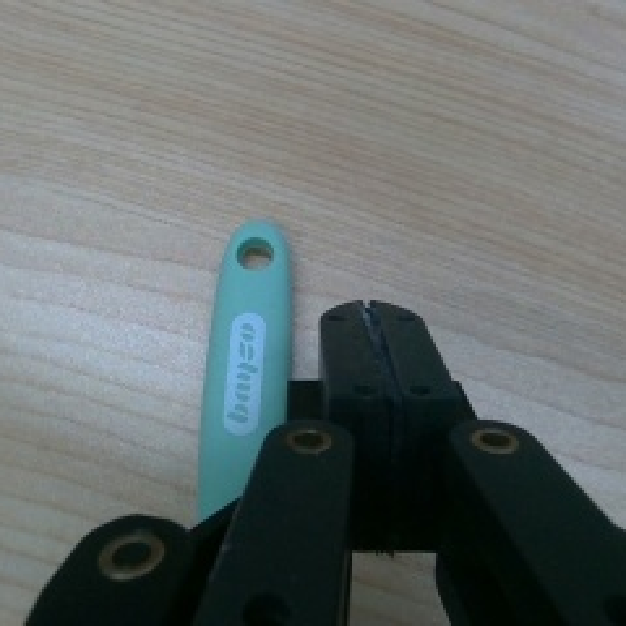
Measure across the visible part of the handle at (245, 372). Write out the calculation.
Actual size ≈ 1.6 cm
Edge pixels: (208, 369), (288, 377)
Size in the image = sqrt((288 - 208)^2 + (377 - 369)^2) = 80 px
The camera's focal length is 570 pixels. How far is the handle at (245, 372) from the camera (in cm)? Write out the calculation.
Depth = focal length * actual size / size in the image = 570 * 1.6 / 80 = 11.4 cm
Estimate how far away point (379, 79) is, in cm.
14.3
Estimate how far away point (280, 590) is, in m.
0.048
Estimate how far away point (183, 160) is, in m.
0.137
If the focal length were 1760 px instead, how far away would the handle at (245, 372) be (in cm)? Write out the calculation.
Depth = focal length * actual size / size in the image = 1760 * 1.6 / 80 = 35.2 cm
